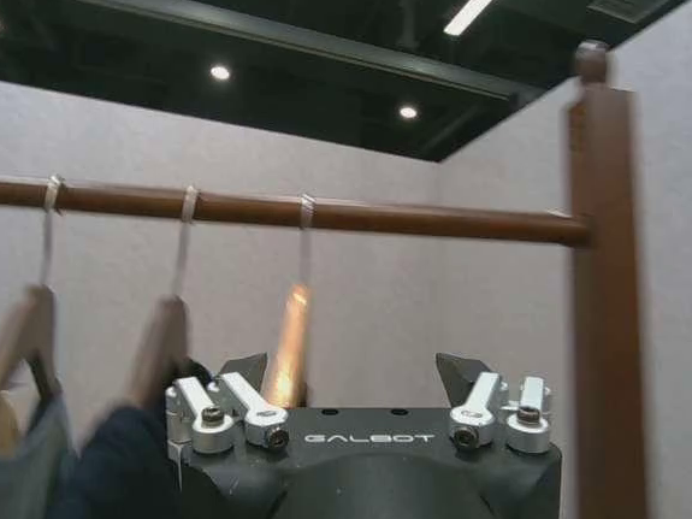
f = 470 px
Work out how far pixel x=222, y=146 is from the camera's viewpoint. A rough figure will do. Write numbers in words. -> One hundred seven centimetres
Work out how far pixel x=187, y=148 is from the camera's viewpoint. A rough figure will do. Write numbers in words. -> One hundred five centimetres
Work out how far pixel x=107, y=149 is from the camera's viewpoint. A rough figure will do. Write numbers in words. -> One hundred two centimetres
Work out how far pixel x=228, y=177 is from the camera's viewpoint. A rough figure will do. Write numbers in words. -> One hundred seven centimetres
